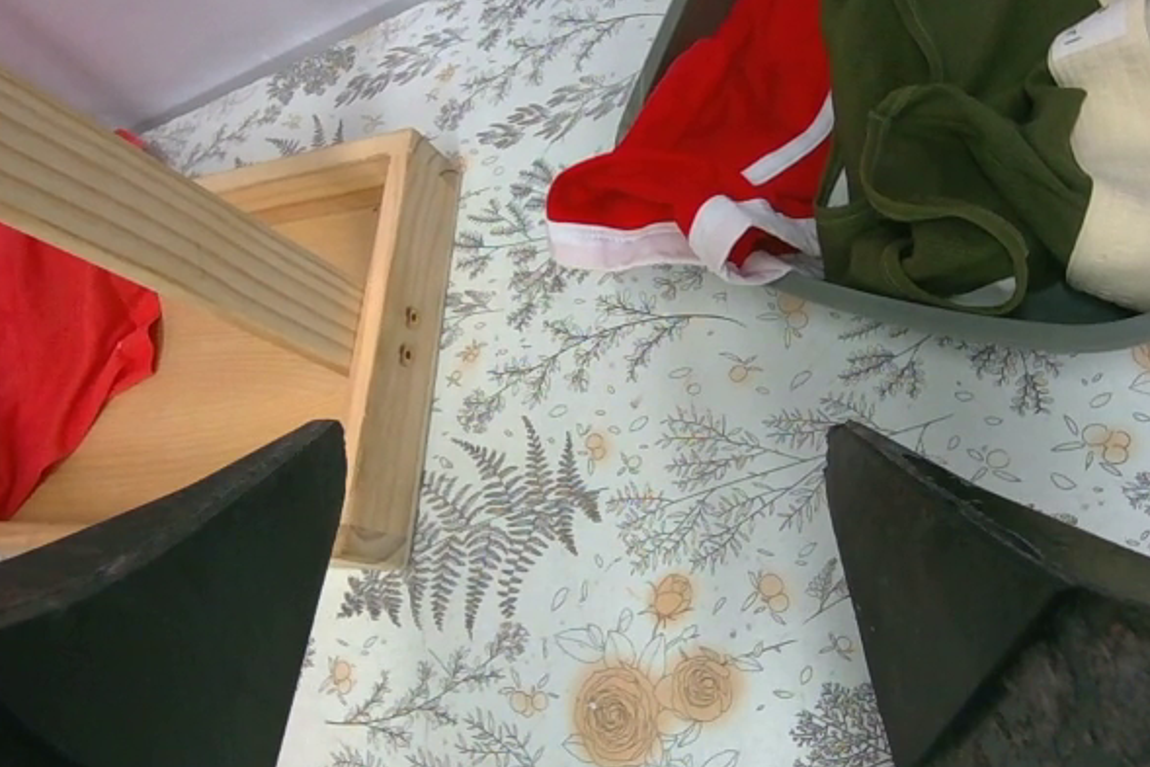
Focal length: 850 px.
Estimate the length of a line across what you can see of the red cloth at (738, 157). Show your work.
Actual size ≈ 9.7 cm
Endpoints: (661, 80), (815, 234)
Size in the image = sqrt((815 - 661)^2 + (234 - 80)^2) = 218 px
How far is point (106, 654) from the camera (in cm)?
7.6
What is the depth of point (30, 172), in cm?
30.4
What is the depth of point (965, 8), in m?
0.38
